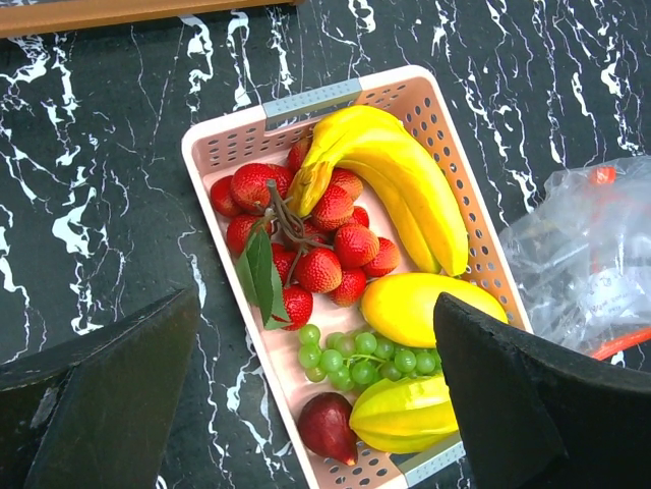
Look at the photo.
[request] Of the green leaf located at (261, 275) and the banana located at (397, 173), which sits deeper in the scene? Reply in plain English.
[reply] The banana lies farther out.
[request] Between the green leaf located at (261, 275) and the surface at (166, 30), what's the distance in cm? Reply in plain English.
[reply] Around 24.9 cm, point to point.
[request] Tell me how far into the scene the dark fig located at (328, 425) sits, measured from the camera. Measure in cm. Reply in plain English.
[reply] The camera is 31.5 cm from the dark fig located at (328, 425).
[request] Need depth of the surface at (430, 192) from the camera. Measure in cm. Reply in plain English.
[reply] 32.7 cm, roughly.
[request] Estimate the camera's range to the surface at (166, 30). Measure in cm. Reply in plain English.
[reply] I'd say 35.8 cm.
[request] Estimate the camera's range to the surface at (58, 327). Measure in cm. Reply in plain English.
[reply] I'd estimate 31.8 cm.
[request] the camera and the surface at (480, 74) more than 30 cm apart? Return a boolean.
[reply] true
[request] how far away is the surface at (120, 382) from the camera in this shot
Measure in cm. Reply in plain English.
[reply] Approximately 9.2 cm.
